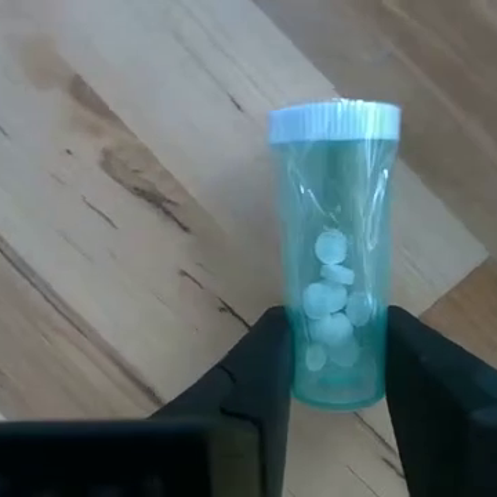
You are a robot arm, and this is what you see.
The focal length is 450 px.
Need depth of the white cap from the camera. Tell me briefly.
About 8.7 cm from the camera.
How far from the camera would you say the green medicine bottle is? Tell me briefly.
It's about 9.3 cm away.
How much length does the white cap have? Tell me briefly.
It's about 2.7 cm long.
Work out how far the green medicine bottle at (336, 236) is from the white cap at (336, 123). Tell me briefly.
Roughly 2.3 cm in a straight line.
